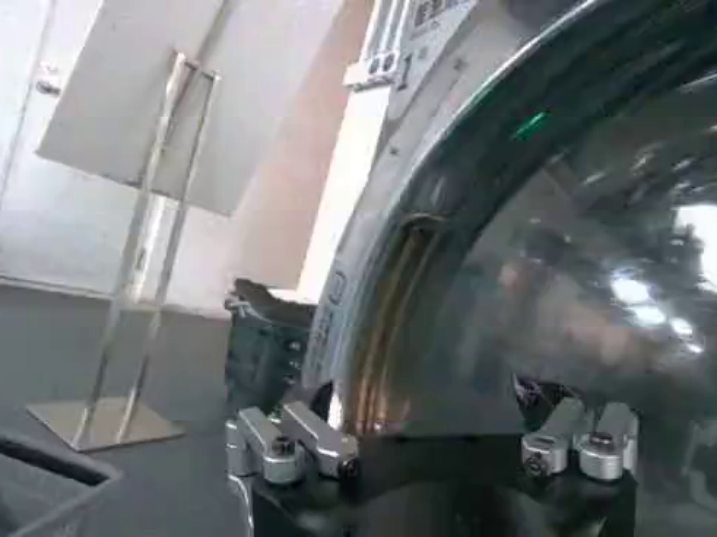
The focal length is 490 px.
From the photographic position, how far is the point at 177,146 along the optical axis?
142.7 cm

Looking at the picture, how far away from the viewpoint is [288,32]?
146.4 centimetres

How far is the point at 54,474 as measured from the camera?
2.319ft

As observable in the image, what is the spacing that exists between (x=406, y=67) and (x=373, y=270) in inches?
7.57

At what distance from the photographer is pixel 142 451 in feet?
4.659

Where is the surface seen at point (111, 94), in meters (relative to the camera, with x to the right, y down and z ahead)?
(-0.602, -0.428, 1.253)

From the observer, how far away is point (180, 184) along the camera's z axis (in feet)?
4.874

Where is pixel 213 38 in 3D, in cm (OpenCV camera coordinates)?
(-38.4, -61.6, 134.7)

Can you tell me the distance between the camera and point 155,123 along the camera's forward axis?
1354 millimetres

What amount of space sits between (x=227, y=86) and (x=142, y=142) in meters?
0.285

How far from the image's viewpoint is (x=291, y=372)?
1977mm

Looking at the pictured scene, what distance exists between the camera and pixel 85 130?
1.257m

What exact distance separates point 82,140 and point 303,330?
3.282ft

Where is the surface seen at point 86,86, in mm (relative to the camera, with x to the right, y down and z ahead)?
(-639, -430, 1214)

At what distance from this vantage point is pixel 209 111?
1.441 m

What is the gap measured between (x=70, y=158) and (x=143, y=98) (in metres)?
0.232
